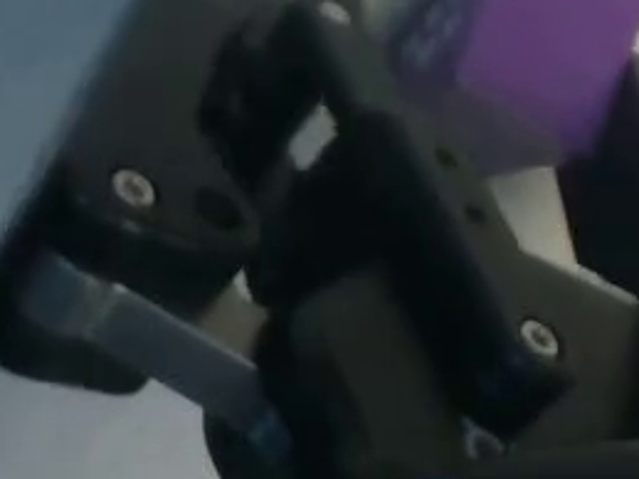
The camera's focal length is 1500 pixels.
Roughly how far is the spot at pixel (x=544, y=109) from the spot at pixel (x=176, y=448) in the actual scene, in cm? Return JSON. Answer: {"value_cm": 12.4}
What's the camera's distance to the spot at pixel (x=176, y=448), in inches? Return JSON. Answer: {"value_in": 12.8}
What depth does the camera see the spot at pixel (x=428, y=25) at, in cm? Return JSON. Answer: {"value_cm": 25.7}
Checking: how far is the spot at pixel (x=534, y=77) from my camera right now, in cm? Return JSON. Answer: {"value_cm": 24.3}
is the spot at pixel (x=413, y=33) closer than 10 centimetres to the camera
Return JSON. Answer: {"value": false}
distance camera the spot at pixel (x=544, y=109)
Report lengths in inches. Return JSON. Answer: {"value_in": 9.6}
